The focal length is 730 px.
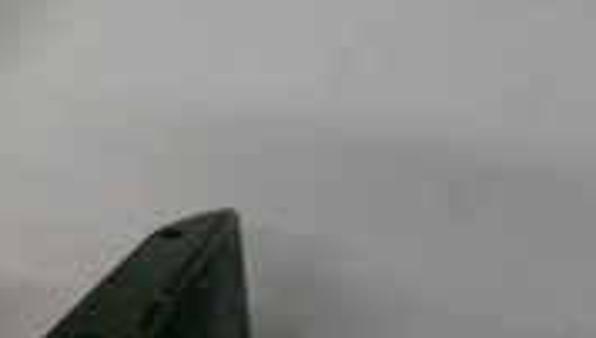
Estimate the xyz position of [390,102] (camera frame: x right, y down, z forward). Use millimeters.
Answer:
(16, -11, 126)

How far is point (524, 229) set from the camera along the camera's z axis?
0.359 ft

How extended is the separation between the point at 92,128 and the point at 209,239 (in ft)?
0.181

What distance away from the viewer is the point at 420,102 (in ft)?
0.411

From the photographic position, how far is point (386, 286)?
0.108 meters

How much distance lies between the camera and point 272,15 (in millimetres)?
141

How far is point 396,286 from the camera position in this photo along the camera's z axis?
0.108 meters

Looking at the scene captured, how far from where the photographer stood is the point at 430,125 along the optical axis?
122 mm

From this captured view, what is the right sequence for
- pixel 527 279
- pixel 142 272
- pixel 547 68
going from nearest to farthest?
pixel 142 272
pixel 527 279
pixel 547 68

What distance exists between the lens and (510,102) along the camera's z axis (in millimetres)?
123

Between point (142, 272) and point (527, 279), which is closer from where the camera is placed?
point (142, 272)

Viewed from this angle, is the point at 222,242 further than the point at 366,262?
No

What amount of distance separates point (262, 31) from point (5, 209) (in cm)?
5.3

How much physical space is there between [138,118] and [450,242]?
5.8 cm

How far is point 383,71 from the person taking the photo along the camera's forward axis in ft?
0.426

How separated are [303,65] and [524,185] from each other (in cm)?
4.5

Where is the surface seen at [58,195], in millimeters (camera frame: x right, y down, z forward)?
(-37, 5, 125)

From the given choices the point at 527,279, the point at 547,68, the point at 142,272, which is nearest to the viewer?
the point at 142,272

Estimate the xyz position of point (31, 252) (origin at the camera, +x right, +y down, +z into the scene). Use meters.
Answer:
(-0.040, 0.013, 0.120)

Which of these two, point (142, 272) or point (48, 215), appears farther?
point (48, 215)

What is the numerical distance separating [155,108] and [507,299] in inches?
2.68

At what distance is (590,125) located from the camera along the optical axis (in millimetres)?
118

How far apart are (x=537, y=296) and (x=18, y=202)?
83 millimetres
